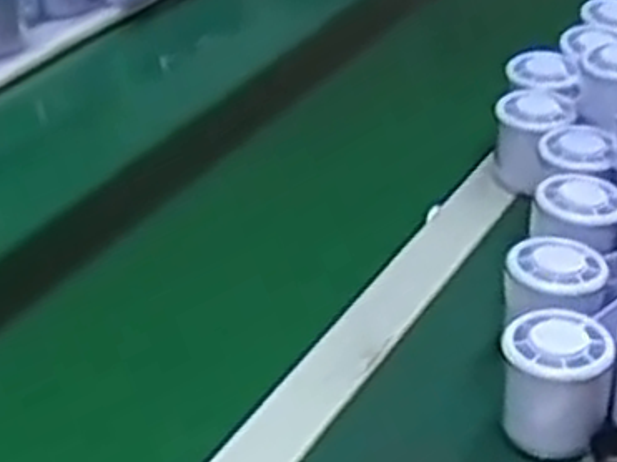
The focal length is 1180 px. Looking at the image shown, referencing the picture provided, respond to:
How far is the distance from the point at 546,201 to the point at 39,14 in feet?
1.723

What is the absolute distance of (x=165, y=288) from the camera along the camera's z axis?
784 mm

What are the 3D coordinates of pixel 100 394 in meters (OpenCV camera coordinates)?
(-0.115, 0.092, 0.688)

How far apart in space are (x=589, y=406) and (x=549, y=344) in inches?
1.47

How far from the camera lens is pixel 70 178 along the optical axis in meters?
1.072

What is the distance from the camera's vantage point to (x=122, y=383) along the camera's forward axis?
2.286 ft

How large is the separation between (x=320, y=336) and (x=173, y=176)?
22.8 cm

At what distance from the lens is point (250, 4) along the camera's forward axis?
1.252m

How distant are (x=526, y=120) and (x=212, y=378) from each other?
27.2 cm

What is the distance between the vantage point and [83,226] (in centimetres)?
81.4

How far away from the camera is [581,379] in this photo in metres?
0.581

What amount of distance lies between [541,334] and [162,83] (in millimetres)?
639

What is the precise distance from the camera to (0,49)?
3.298 feet

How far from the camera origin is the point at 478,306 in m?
0.714

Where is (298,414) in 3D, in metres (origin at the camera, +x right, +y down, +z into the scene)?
(-0.005, 0.098, 0.641)

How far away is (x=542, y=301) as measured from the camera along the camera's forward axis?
2.054 feet

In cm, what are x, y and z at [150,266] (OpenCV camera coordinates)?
(-10.3, 2.3, 80.0)
